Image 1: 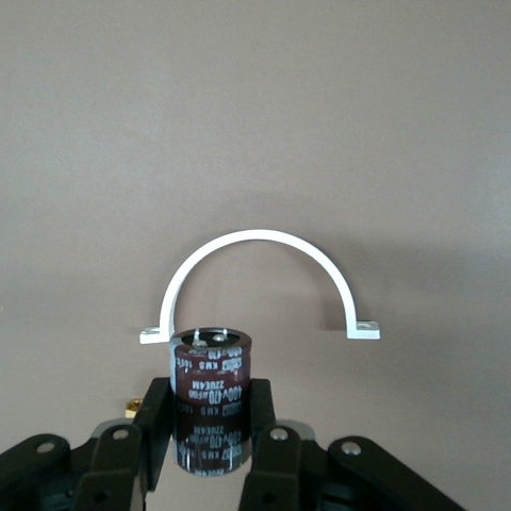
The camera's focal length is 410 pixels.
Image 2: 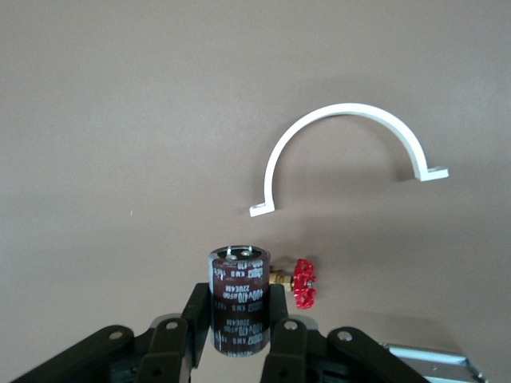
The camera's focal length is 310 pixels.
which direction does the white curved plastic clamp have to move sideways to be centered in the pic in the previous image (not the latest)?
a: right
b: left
b: left
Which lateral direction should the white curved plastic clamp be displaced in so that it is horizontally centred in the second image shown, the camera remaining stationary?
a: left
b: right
a: left
